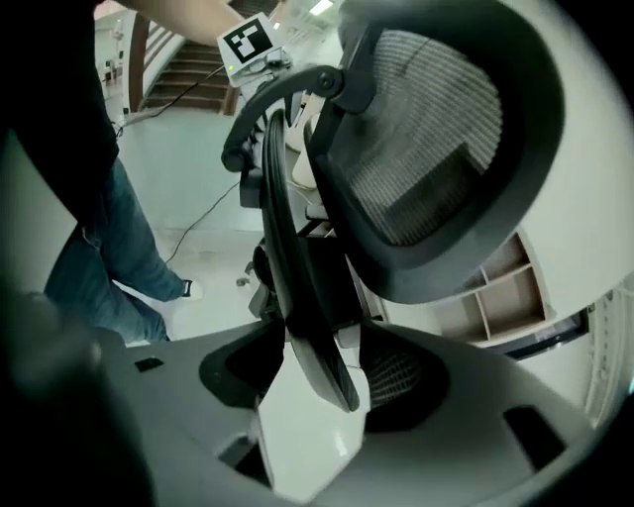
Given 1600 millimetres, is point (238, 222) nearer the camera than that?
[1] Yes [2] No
1
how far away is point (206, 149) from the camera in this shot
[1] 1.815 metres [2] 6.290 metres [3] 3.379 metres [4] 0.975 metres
4
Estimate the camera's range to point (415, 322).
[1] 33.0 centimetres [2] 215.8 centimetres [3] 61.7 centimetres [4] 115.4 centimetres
3
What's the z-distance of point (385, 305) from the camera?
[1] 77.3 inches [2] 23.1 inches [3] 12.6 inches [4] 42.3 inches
2
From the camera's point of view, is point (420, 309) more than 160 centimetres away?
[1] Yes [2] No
2
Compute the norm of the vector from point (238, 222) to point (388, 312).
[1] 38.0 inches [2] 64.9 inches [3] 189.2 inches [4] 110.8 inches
1
